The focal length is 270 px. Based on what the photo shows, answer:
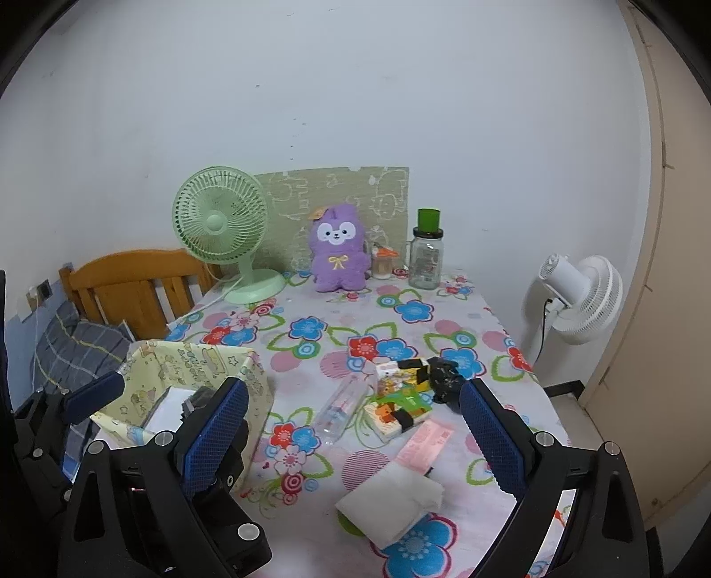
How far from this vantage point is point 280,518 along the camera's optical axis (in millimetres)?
212

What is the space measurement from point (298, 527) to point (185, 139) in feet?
2.92

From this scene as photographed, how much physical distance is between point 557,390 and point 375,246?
1219mm

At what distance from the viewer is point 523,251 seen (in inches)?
28.81

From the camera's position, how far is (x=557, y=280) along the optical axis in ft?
1.96

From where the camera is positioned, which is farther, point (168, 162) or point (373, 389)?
point (168, 162)

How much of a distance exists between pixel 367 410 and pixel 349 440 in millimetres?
44

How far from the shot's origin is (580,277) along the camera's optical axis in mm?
578

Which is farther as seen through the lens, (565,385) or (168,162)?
(565,385)

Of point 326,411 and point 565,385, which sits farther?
point 565,385

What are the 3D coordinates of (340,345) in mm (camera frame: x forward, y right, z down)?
(471, -22, 70)

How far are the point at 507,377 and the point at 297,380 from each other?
331 millimetres

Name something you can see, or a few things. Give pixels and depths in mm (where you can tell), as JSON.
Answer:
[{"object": "white folded cloth", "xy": [391, 503], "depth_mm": 214}, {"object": "pink packet", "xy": [425, 445], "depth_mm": 280}, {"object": "purple plush toy", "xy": [340, 249], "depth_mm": 624}, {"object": "white floor fan", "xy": [578, 303], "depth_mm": 592}, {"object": "clear bottle", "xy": [342, 409]}]

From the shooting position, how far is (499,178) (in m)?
0.63

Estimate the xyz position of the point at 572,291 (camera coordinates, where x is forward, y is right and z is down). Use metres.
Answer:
(0.591, 0.616, -0.037)

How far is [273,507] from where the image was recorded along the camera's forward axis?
0.22 m

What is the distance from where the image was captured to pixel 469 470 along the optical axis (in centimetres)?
25.3

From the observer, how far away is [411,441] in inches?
11.34
